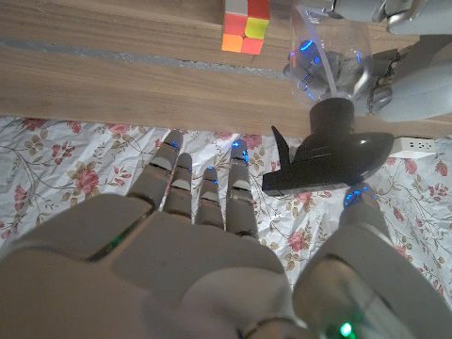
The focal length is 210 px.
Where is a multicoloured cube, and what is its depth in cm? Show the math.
Pixel: (253, 24)
Endpoints: (224, 25), (267, 27)
Size in the image = sqrt((267 - 224)^2 + (27 - 25)^2) = 43 px
Actual size: about 4.7 cm
Distance = focal length * actual size / size in the image = 210 * 4.7 / 43 = 23.0 cm
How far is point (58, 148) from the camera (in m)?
0.54
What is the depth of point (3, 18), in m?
0.27
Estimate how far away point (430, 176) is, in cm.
73.3
